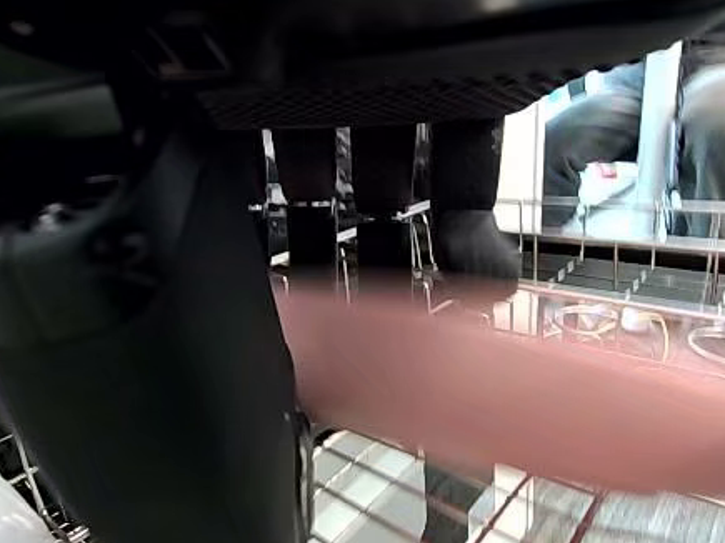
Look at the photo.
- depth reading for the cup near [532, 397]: 4.3 inches
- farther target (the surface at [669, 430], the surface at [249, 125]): the surface at [669, 430]
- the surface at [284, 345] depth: 3.1 inches
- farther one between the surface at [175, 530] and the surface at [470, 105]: the surface at [470, 105]
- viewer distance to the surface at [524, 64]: 2.5 inches
